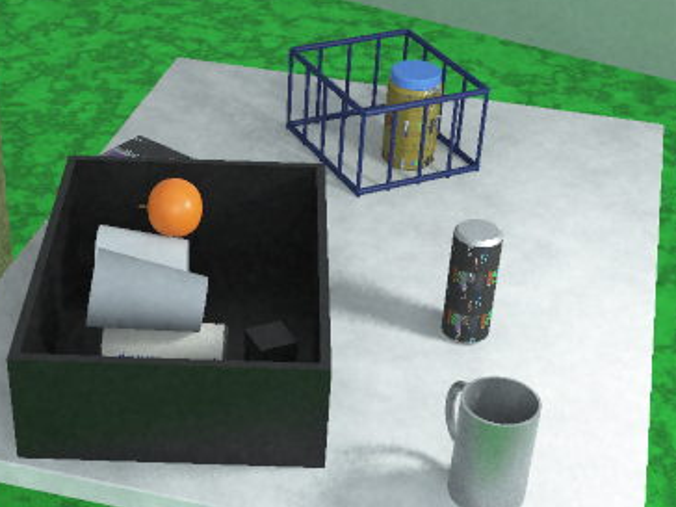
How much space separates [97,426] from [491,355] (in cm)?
45.2

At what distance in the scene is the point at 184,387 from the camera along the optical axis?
47.92 inches

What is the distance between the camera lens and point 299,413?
4.057 ft

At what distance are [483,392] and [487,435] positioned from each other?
66mm

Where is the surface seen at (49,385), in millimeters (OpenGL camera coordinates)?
(-269, -123, -1213)

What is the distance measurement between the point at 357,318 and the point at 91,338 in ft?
0.98

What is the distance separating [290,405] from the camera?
1232 mm

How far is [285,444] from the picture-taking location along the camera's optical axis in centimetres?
125.7

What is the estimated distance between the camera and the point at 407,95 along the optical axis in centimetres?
173.6

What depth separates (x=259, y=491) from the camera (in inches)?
48.83

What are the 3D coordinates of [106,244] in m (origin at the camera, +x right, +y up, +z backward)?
(-0.253, 0.010, -1.434)

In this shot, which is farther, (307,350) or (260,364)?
(307,350)

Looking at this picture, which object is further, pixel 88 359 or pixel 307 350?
pixel 307 350

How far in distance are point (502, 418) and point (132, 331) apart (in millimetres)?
390

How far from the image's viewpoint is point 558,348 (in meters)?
1.47

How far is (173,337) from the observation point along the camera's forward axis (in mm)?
1354
